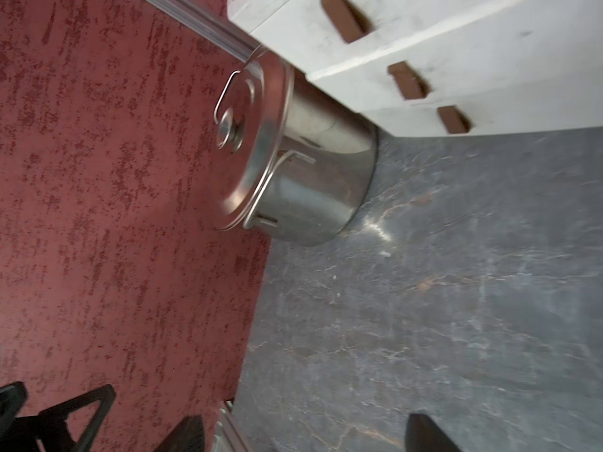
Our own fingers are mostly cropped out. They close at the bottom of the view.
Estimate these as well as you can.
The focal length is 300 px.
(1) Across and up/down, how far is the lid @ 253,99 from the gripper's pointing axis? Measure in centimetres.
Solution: You'd move 6.5 cm left and 9.0 cm up.
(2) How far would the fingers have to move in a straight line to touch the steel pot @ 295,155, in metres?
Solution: Distance is 0.325 m.
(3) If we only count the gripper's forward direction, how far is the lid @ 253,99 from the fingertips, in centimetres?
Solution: The lid @ 253,99: 37.8 cm.
